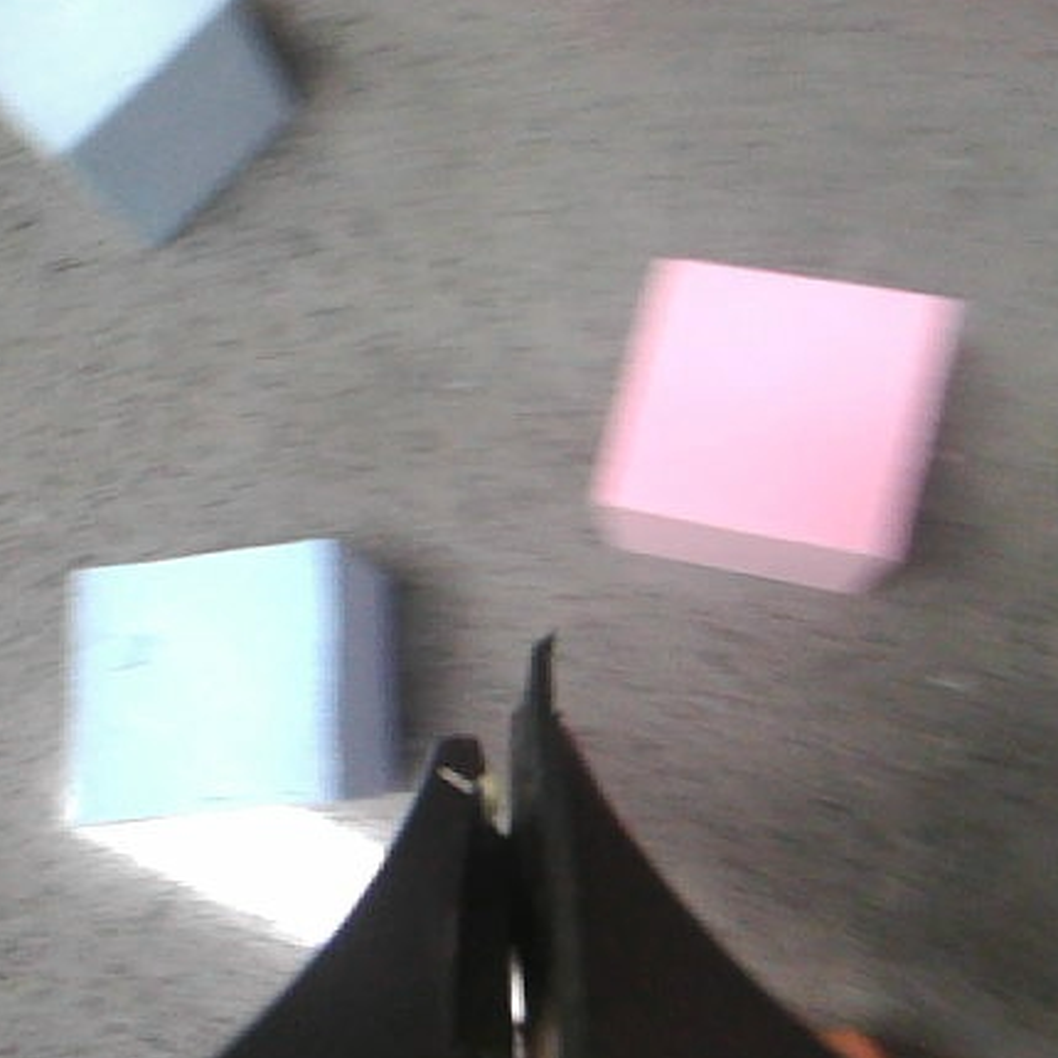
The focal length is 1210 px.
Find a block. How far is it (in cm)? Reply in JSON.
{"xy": [768, 439], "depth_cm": 26.6}
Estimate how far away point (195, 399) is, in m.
0.35
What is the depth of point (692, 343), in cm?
27.3
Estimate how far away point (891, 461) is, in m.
0.26
